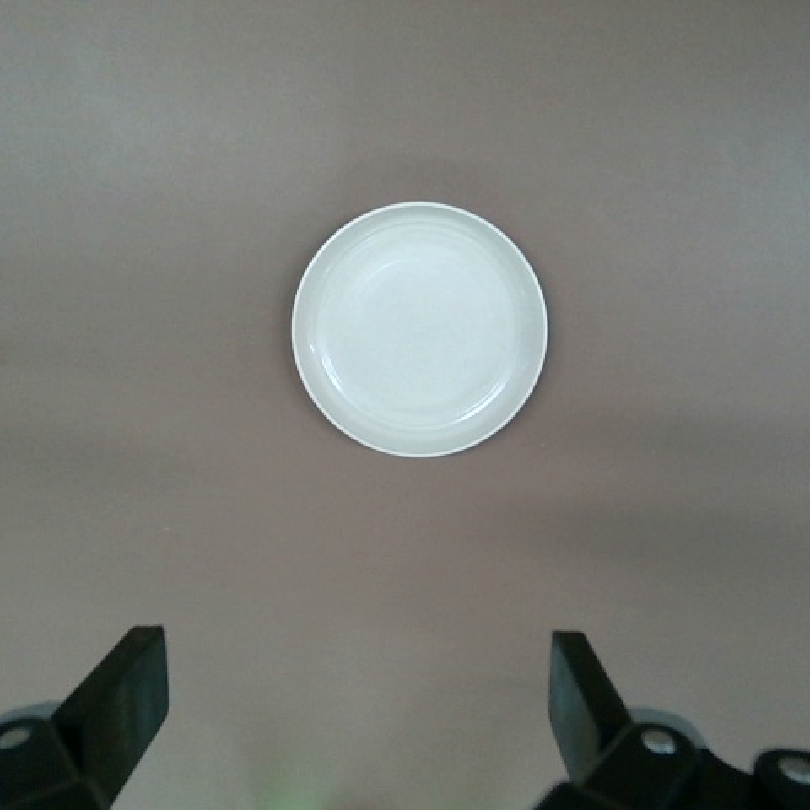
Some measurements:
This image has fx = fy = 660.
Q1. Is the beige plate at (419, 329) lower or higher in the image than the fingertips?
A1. Higher.

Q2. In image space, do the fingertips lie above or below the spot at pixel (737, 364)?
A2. Below.

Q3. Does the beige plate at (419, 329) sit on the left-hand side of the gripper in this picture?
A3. No.

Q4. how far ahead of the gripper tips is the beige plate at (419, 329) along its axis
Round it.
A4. 37 cm.

